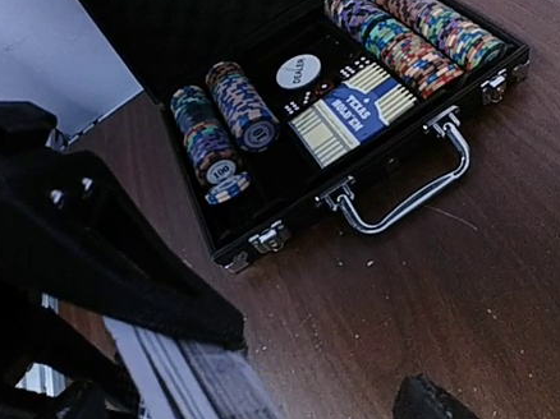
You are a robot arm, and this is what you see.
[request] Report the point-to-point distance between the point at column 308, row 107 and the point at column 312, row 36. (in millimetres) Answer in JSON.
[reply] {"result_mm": 109}
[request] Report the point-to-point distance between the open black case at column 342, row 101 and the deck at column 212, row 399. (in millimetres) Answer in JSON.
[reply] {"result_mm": 290}
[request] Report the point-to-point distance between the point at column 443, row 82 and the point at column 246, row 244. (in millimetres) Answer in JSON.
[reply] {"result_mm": 188}
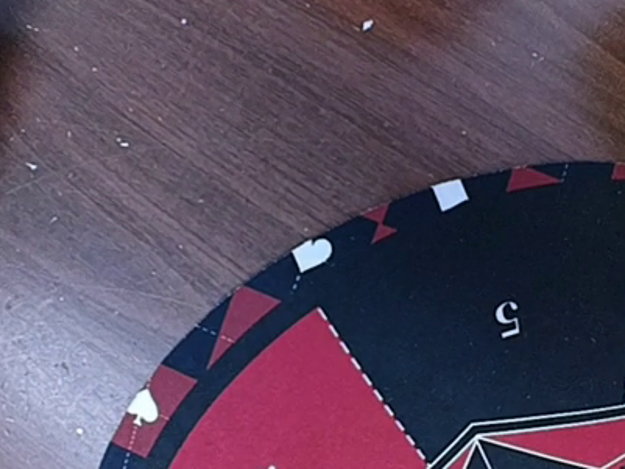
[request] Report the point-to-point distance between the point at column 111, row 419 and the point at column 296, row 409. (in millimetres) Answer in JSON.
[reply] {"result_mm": 81}
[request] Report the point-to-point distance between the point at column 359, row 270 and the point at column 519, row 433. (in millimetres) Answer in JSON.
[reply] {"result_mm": 93}
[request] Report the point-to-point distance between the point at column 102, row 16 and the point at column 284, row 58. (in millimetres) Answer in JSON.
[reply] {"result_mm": 91}
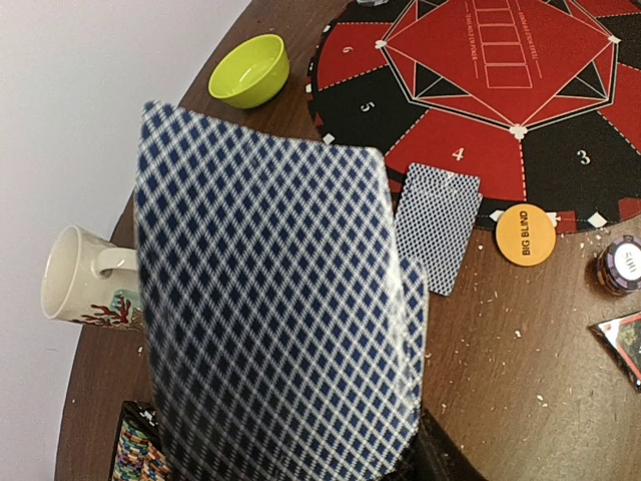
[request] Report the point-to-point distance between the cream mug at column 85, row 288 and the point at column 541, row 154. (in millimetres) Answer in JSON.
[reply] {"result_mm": 405}
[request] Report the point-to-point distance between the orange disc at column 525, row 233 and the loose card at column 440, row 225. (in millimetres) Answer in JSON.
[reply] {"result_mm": 69}
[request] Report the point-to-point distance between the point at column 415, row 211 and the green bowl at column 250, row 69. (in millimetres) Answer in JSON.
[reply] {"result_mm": 320}
